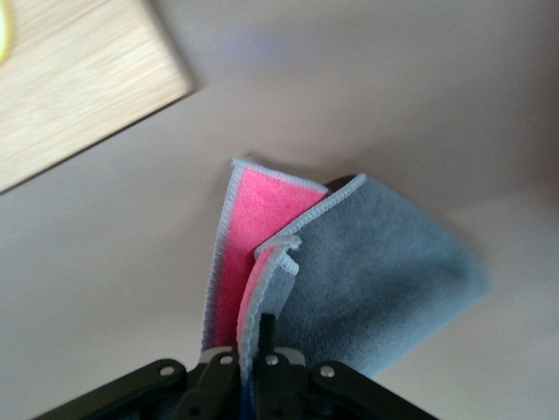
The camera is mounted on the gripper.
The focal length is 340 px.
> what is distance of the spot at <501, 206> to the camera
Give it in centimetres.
24.2 centimetres
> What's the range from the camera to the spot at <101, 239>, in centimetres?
24.2 centimetres
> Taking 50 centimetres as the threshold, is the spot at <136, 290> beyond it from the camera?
No
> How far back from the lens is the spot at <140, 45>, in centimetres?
17.8 centimetres
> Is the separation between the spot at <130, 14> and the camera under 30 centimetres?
Yes
